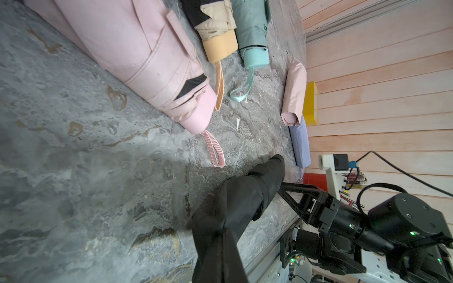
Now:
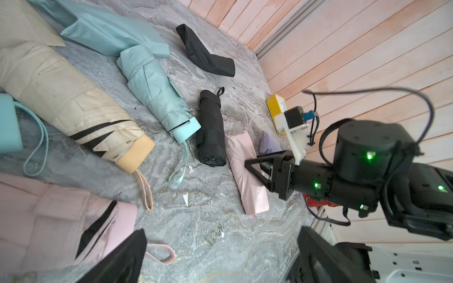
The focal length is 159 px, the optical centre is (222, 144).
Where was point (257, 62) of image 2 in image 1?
[305, 44]
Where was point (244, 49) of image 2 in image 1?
[300, 23]
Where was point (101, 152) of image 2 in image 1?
[205, 16]
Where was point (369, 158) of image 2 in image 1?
moved
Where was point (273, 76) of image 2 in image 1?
[312, 67]
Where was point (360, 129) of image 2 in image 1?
moved
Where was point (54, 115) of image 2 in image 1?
out of view
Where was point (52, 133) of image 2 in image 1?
out of view
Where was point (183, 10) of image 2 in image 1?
out of view
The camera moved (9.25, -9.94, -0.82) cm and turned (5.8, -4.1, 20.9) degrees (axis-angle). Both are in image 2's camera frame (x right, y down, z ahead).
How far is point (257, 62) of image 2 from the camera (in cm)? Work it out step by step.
Same point in image 1: (305, 44)
Lens distortion: small, but non-square pixels can throw off triangulation
Estimated depth ~ 70.8 cm
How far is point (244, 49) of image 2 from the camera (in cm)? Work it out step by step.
Same point in image 1: (300, 23)
Lens distortion: small, but non-square pixels can throw off triangulation
Estimated depth ~ 65.5 cm
